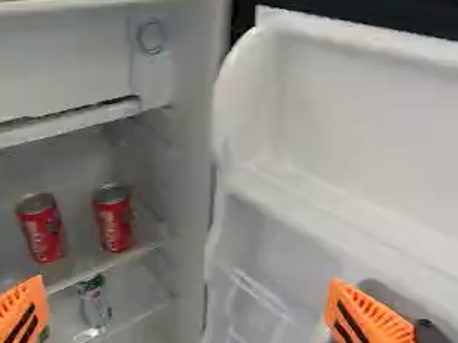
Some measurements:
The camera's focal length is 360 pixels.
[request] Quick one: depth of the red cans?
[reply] The picture puts the red cans at a depth of 52.6 cm.
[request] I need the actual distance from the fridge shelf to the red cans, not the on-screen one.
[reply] Going straight from the fridge shelf to the red cans covers 10.2 cm.
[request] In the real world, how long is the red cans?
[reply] The longest visible dimension of the red cans is 11.1 cm.
